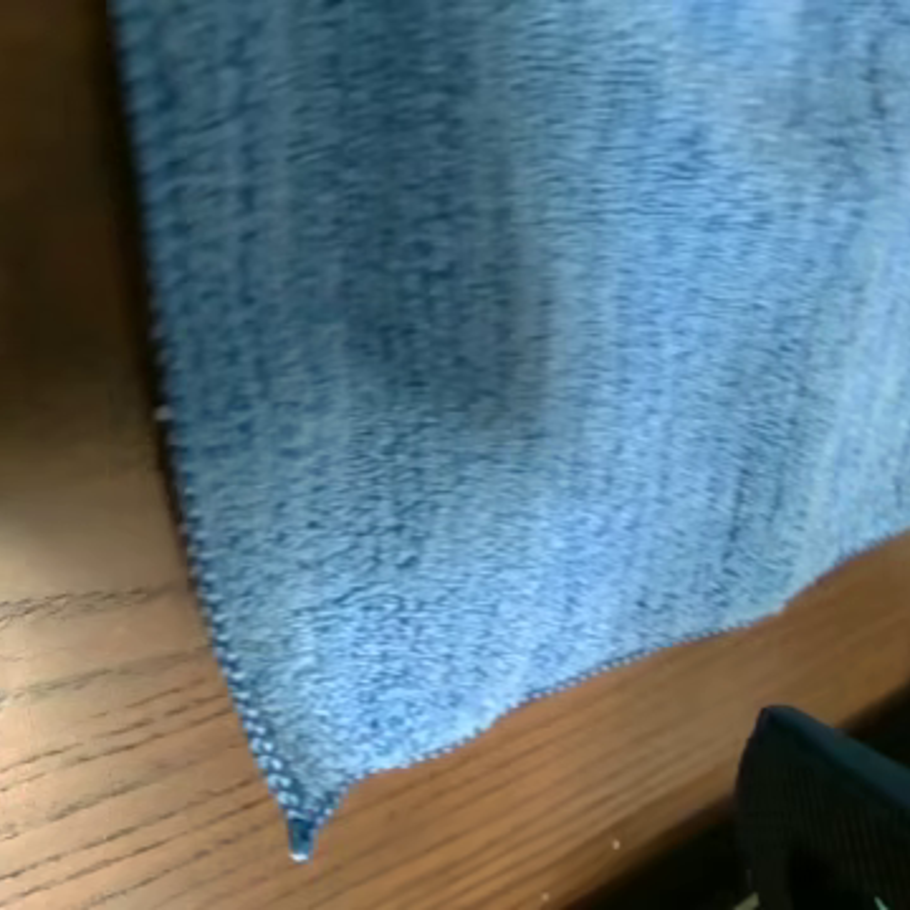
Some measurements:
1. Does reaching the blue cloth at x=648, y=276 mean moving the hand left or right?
That's right.
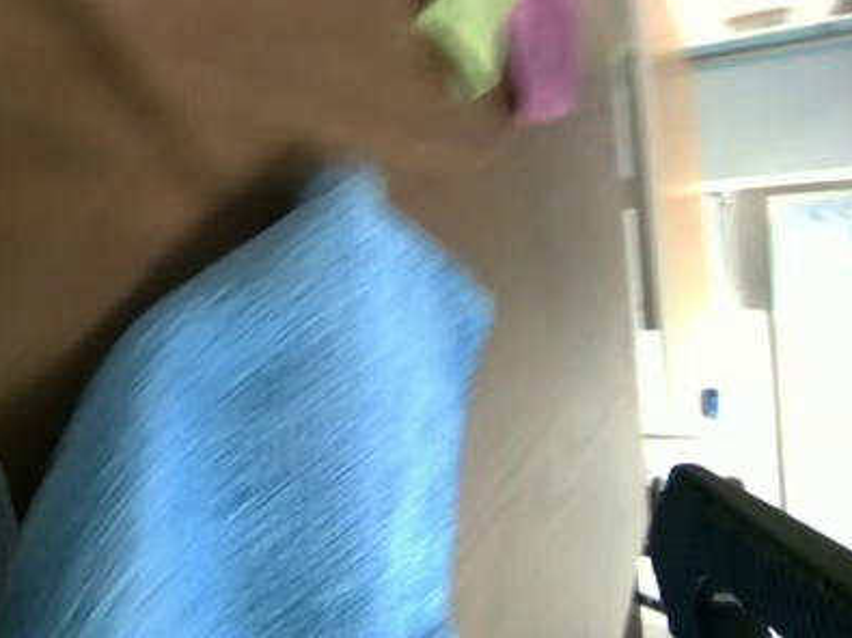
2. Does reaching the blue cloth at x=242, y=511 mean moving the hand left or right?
That's left.
